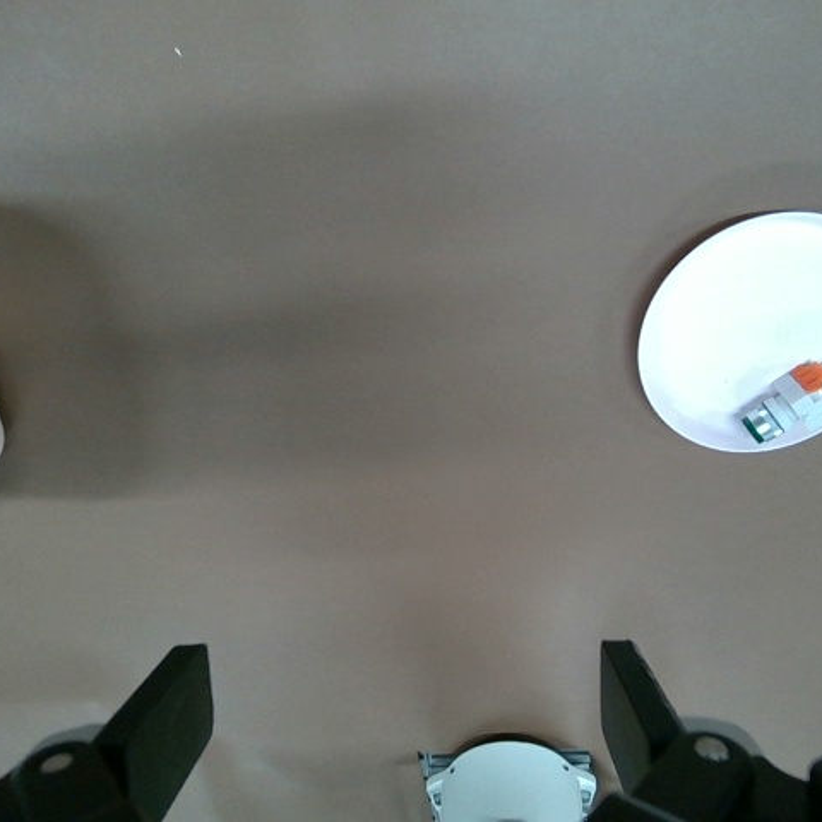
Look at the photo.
**how far should the hand go to the side and up or down to be in front of the plate at pixel column 785, row 290**
255 millimetres right; 112 millimetres up

**what's the forward distance to the plate at pixel column 785, row 290 from the fingertips along the gripper's axis**
321 millimetres

